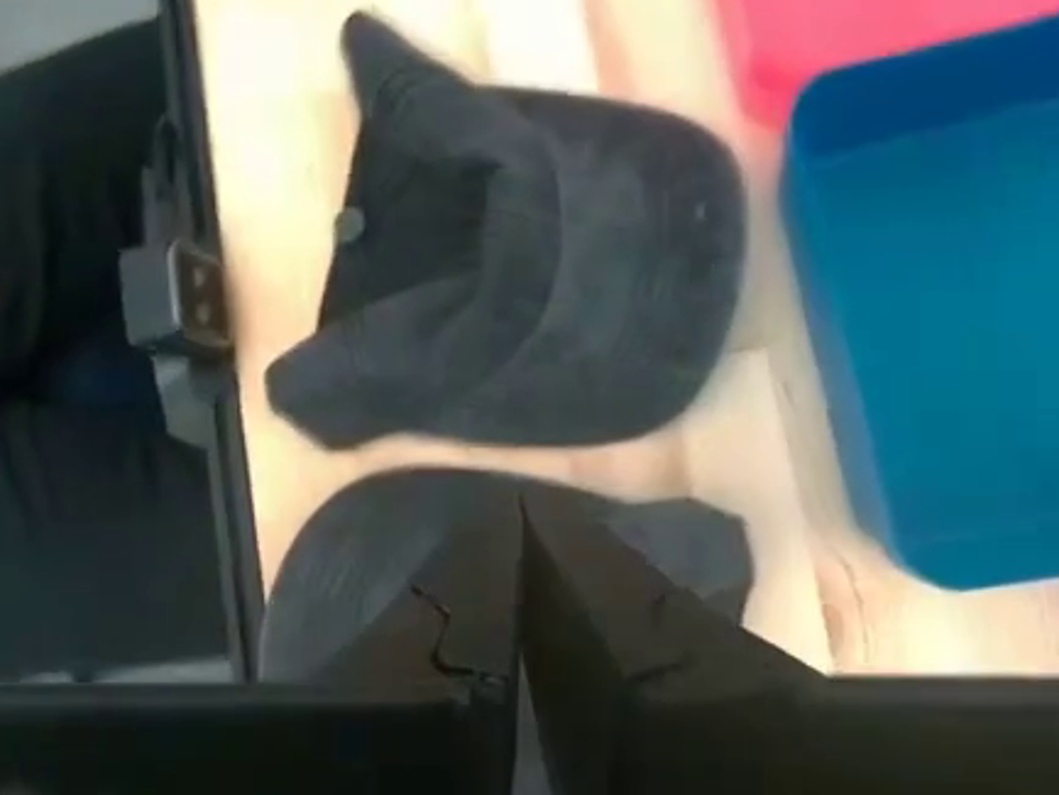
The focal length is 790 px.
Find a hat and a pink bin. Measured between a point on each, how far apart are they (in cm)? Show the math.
Hat: pixel (539, 260), depth ≈ 32.7 cm
Pink bin: pixel (827, 1), depth ≈ 35.4 cm
Gap in the image plane ≈ 18.1 cm
Depth gap = 35.4 - 32.7 = 2.7 cm
Straight-line distance = sqrt(gap in the image plane^2 + depth gap^2) = sqrt(18.1^2 + 2.7^2) = 18.3 cm
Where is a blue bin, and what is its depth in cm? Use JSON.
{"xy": [1006, 182], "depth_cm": 32.9}
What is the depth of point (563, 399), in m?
0.348
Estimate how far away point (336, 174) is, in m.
0.395
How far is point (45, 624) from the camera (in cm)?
60.3
